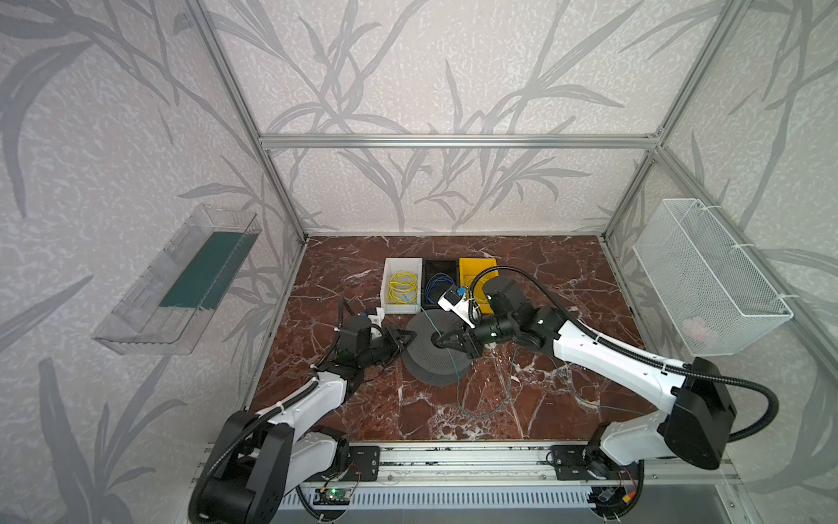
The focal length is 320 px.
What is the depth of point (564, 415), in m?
0.83
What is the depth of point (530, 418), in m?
0.82
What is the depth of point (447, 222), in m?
1.24
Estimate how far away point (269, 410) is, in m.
0.48
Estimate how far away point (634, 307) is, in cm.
108.2
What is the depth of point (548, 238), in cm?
124.1
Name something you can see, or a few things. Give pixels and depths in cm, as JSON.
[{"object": "aluminium base rail", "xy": [401, 464], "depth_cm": 76.4}]
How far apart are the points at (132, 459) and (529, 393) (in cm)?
85.4
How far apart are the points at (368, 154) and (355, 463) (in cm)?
85.5
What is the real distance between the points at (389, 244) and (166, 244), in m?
0.66
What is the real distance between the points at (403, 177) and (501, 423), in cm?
80.1
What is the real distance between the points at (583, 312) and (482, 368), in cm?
38.5
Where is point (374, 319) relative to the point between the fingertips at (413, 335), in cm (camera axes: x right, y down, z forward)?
-9.8, -4.9, -4.1
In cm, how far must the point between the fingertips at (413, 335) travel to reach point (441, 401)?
18.7
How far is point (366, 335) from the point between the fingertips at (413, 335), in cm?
19.2
